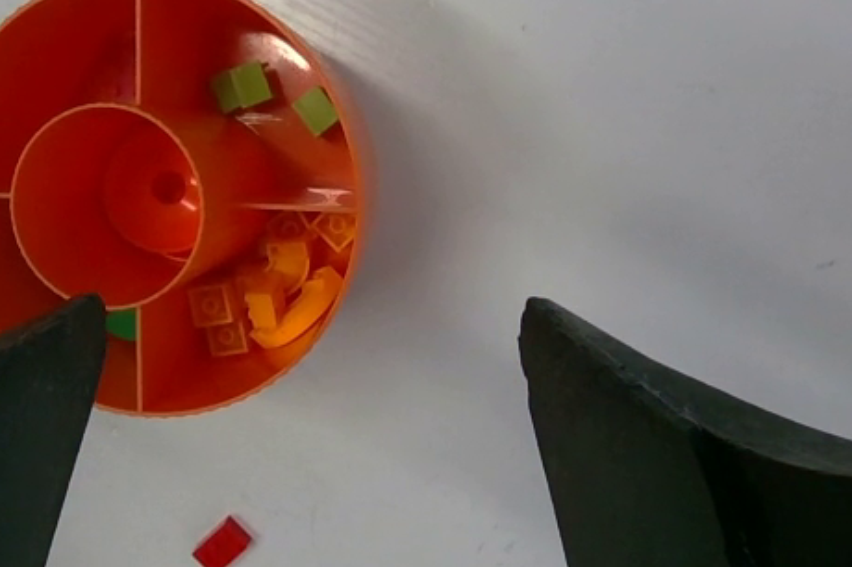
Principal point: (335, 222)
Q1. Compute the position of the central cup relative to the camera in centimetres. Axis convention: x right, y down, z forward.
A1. (-8.0, -0.6, 27.6)

